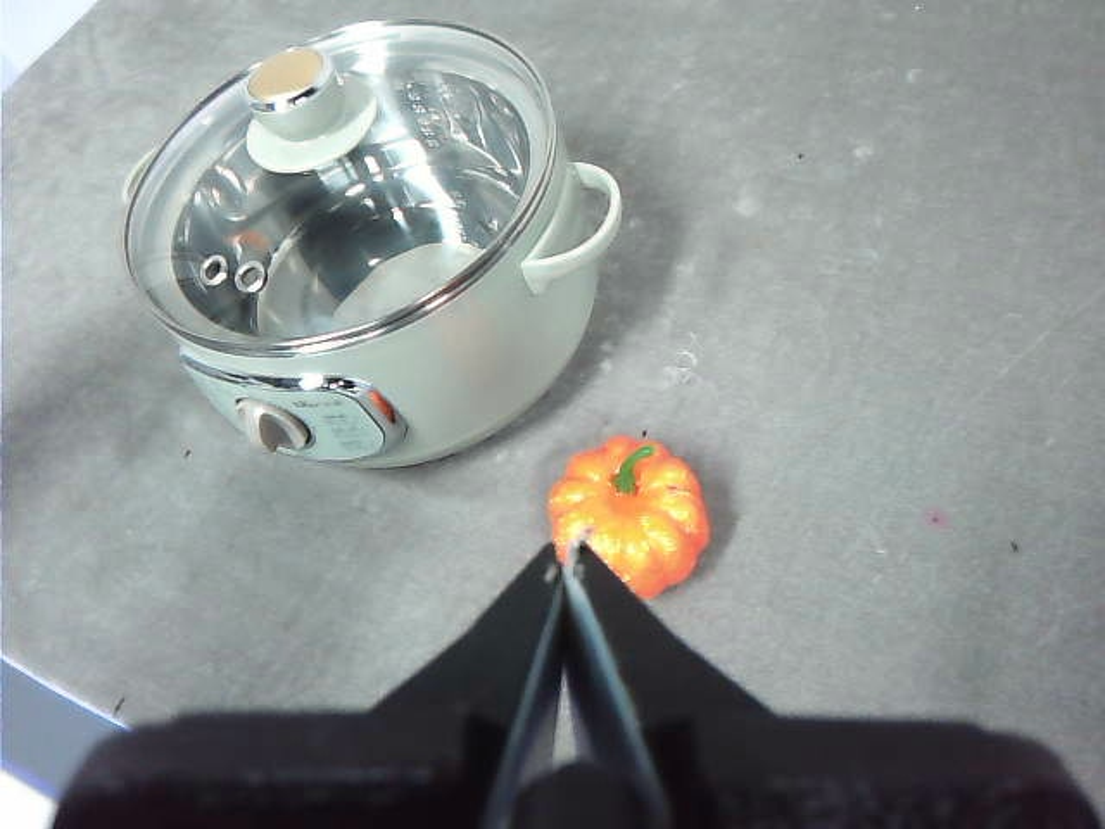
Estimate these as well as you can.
**Give me the width of the lid seen at (x=282, y=190), please. In inches, please.**
approximately 5.8 inches

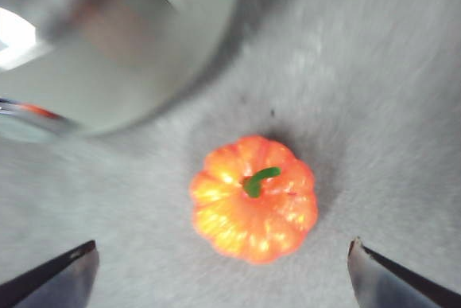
**Give me the width of the orange pumpkin seen at (x=253, y=192), please. In inches, please.**
approximately 3.0 inches

